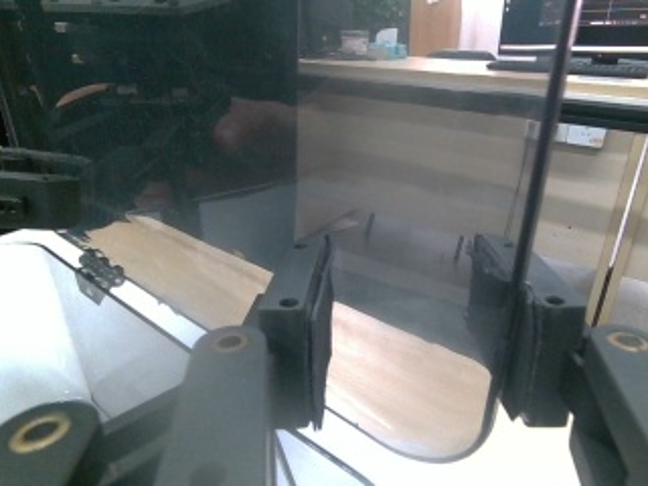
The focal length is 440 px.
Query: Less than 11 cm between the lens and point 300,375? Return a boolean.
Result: True
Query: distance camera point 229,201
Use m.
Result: 0.148 m
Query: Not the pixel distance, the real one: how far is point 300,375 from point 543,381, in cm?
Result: 4.3 cm
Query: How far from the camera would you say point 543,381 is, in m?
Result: 0.074 m
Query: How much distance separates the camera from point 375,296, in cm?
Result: 9.5 cm
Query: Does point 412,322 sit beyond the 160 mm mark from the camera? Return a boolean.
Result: False
